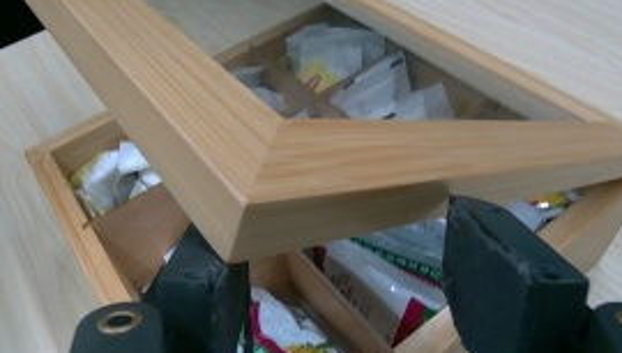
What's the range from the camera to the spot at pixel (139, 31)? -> roughly 0.118 m
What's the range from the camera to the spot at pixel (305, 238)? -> roughly 0.083 m
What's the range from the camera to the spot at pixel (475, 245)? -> roughly 0.082 m
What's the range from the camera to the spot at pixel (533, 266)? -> roughly 0.069 m
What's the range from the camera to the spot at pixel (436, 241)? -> roughly 0.209 m
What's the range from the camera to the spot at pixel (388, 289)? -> roughly 0.207 m
